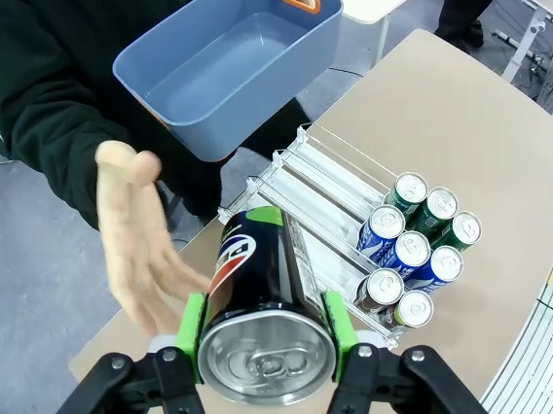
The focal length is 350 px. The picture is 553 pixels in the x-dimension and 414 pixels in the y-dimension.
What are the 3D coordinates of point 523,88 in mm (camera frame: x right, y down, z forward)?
(1732, -813, 1913)

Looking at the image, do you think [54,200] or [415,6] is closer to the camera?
[54,200]

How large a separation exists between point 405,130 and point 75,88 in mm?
633

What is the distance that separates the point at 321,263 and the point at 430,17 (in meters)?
2.51

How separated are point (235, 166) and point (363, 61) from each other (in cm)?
107.2

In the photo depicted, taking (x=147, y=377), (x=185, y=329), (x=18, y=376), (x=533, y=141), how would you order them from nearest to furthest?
(x=147, y=377)
(x=185, y=329)
(x=533, y=141)
(x=18, y=376)

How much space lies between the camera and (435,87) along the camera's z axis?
29.70 inches

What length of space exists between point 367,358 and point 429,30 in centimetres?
267.2

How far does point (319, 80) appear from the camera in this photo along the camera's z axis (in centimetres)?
196.5

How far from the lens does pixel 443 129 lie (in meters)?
0.70

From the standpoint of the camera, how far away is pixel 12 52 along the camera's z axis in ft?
1.19

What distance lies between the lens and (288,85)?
0.43 metres

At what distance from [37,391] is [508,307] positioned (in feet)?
6.20

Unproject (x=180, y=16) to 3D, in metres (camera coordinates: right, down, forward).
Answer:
(-0.133, -0.268, 0.427)

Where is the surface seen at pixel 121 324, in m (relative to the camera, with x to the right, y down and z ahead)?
(-0.280, 0.214, 0.566)

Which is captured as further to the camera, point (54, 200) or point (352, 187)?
point (54, 200)

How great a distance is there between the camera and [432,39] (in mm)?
830

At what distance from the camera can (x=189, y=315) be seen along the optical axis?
0.12 metres

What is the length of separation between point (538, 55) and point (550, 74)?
605 mm

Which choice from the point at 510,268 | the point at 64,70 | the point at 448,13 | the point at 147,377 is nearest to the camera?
the point at 147,377

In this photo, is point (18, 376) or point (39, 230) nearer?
point (18, 376)

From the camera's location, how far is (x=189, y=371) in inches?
3.57

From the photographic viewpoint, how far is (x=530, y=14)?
2346 millimetres
